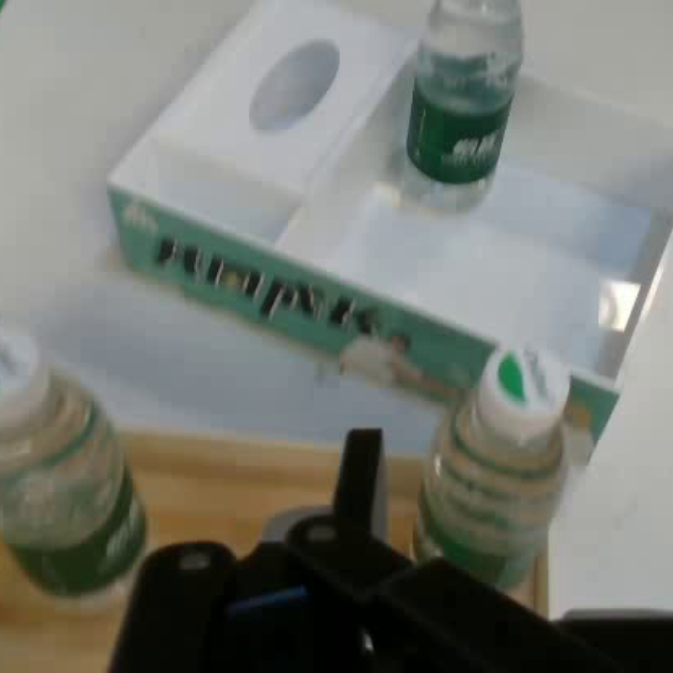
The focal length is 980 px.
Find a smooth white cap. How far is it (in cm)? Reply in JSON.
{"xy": [2, 369], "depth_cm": 34.2}
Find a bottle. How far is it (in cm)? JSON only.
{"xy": [49, 479], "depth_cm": 37.4}
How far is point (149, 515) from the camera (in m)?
0.513
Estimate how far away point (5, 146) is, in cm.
65.9
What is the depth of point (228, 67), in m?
0.600
